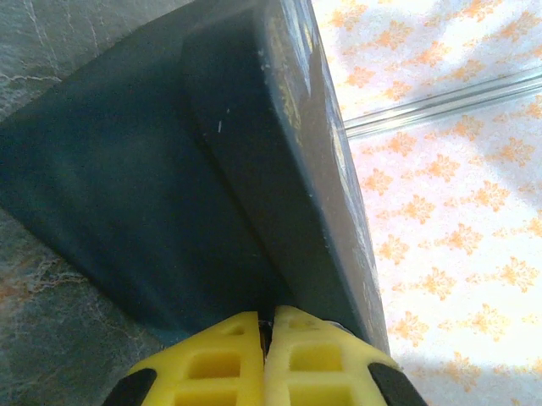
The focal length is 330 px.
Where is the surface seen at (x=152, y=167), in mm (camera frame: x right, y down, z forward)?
(-23, -7, 68)

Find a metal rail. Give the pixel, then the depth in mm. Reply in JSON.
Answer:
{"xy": [440, 100], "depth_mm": 655}

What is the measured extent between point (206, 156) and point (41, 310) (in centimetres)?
6.2

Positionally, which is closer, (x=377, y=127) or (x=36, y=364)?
(x=36, y=364)

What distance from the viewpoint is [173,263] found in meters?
0.086

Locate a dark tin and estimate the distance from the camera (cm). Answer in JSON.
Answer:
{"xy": [246, 152], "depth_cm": 5.9}

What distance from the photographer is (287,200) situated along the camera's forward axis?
0.211ft

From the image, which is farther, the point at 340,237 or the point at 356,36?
the point at 356,36

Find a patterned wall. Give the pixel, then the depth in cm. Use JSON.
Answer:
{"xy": [440, 228], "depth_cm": 61.8}

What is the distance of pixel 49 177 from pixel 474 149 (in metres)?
0.723

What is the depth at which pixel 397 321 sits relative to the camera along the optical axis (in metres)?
0.599

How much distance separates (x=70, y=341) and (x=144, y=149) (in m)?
0.062

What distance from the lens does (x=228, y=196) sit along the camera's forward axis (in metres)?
0.068

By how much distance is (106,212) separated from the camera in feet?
0.257

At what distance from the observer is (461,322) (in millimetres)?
563

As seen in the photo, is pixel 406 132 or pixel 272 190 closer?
pixel 272 190

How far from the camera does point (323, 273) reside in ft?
0.254

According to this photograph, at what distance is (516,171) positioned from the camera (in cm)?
59.7

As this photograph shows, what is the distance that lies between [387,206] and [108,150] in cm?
65.7

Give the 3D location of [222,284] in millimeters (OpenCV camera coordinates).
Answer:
(-12, 21, 88)
